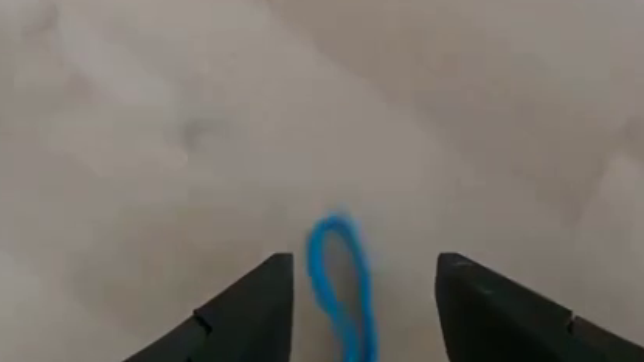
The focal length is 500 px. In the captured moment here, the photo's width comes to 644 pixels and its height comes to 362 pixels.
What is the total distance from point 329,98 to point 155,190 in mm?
54

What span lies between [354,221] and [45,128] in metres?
0.085

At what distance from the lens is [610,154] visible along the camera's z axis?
0.160 m

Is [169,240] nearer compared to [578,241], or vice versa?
[169,240]

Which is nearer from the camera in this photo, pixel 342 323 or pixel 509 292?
pixel 509 292

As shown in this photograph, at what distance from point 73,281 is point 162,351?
0.074 metres

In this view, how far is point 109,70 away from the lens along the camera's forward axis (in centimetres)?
13.3

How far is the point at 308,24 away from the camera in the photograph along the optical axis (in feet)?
0.477

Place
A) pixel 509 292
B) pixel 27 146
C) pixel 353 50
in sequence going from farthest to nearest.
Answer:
1. pixel 353 50
2. pixel 27 146
3. pixel 509 292

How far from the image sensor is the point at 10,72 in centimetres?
12.8

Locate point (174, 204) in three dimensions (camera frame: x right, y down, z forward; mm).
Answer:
(-39, 6, 131)

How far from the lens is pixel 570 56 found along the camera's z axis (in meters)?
0.161

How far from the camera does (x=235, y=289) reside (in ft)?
0.277

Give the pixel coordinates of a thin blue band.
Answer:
[340, 299]

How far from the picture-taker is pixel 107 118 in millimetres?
131

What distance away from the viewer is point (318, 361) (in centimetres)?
13.3

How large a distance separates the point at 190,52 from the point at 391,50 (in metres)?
0.058

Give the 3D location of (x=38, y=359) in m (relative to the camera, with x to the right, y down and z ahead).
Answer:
(-0.069, 0.043, 0.120)
